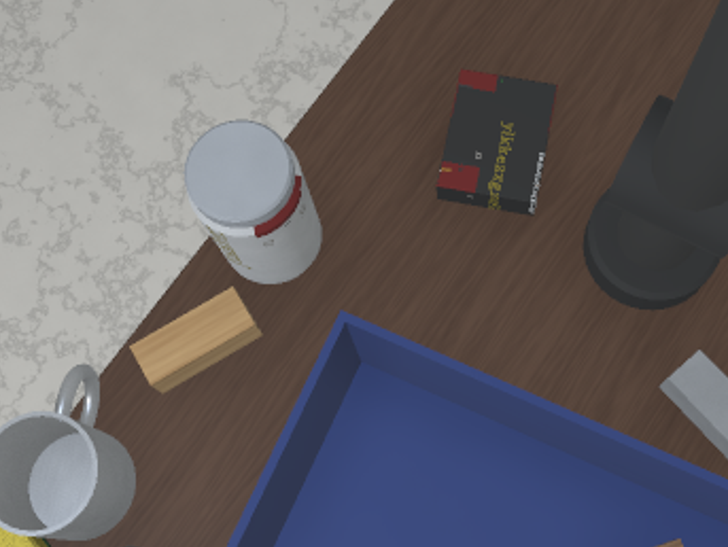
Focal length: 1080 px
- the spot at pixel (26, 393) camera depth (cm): 163.8
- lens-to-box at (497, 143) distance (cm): 73.7
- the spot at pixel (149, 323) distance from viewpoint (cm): 75.0
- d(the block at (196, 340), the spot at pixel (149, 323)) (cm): 5.6
